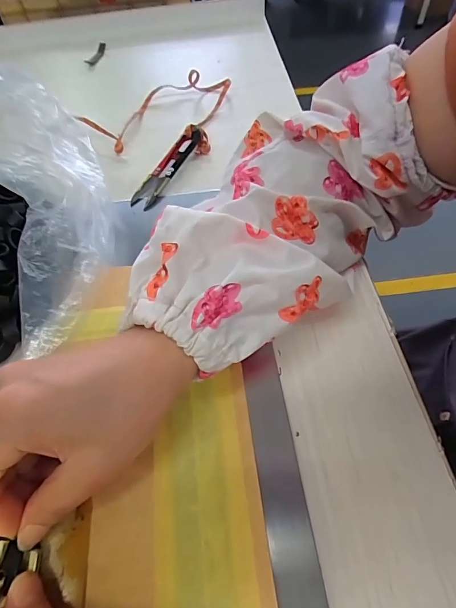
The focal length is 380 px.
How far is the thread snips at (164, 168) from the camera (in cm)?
34.1
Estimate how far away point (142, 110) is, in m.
0.379
